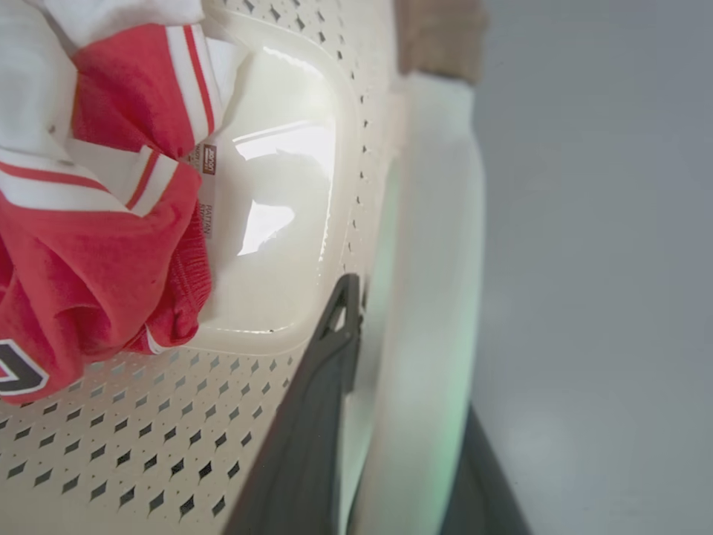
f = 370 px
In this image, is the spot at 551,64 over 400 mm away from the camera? no
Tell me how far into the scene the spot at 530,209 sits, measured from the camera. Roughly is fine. 346 mm
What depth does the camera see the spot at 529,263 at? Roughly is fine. 362 mm
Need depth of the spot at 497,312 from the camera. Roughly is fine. 376 mm
